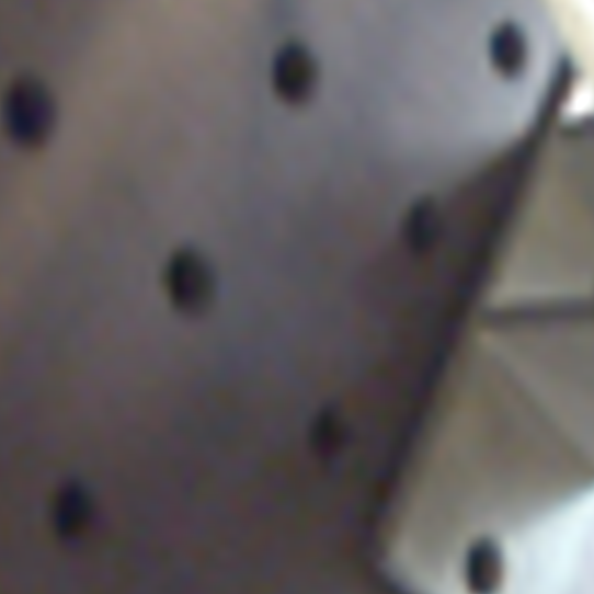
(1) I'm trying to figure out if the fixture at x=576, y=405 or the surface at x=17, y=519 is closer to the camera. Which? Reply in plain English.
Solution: The surface at x=17, y=519 is nearer the lens.
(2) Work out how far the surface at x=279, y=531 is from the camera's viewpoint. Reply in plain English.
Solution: The depth is 5.8 inches.
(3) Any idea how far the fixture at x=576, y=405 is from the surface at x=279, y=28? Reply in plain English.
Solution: Approximately 2.1 inches.
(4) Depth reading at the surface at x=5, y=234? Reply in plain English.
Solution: The depth is 5.2 inches.
